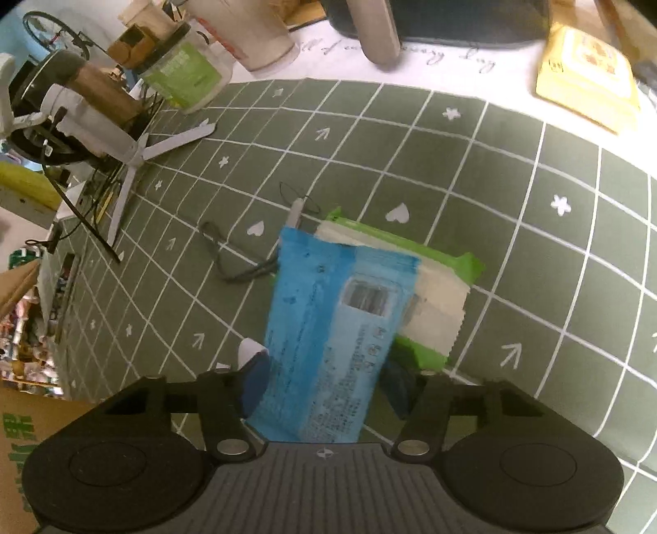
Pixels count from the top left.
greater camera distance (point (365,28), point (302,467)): point (365,28)
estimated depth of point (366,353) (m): 0.143
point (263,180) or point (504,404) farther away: point (263,180)
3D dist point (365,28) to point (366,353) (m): 0.236
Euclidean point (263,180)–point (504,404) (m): 0.238
